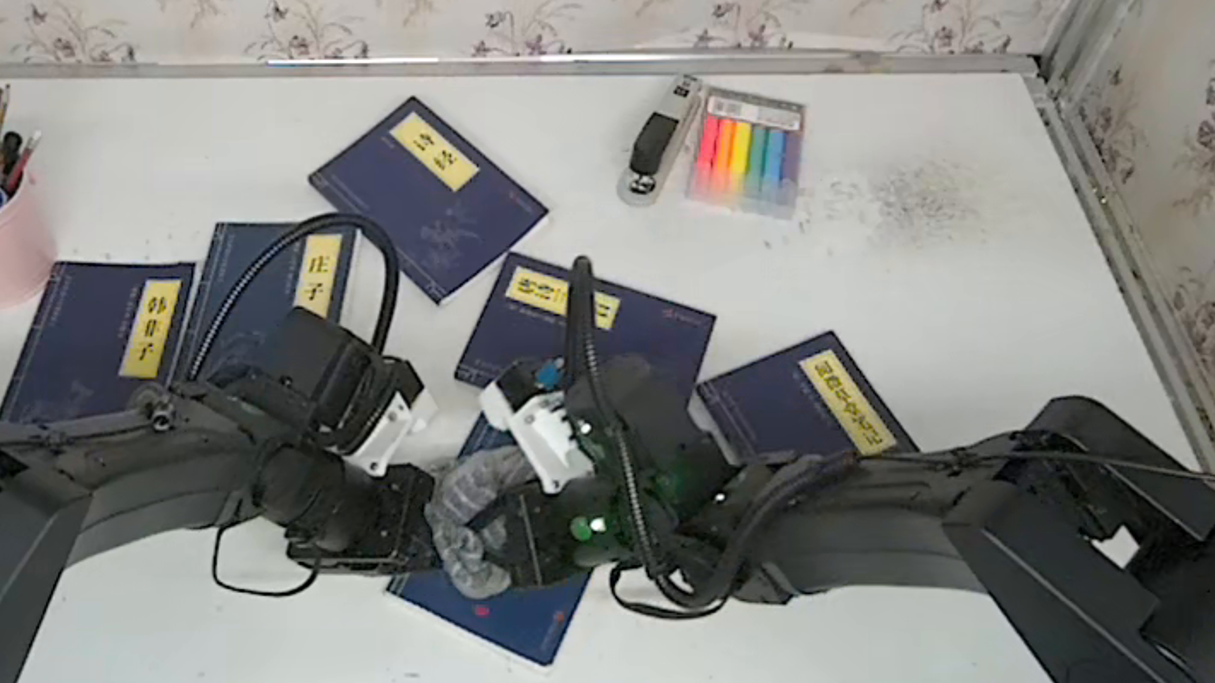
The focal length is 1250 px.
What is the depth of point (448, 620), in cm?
88.1
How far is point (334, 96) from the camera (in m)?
1.282
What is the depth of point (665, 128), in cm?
112.6
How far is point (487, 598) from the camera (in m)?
0.877
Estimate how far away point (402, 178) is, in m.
1.139
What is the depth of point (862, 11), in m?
1.260
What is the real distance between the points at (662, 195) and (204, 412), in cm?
57.3
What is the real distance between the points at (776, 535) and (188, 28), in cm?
80.0
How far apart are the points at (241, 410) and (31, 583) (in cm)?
25.1
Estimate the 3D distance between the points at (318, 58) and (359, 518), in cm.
58.1
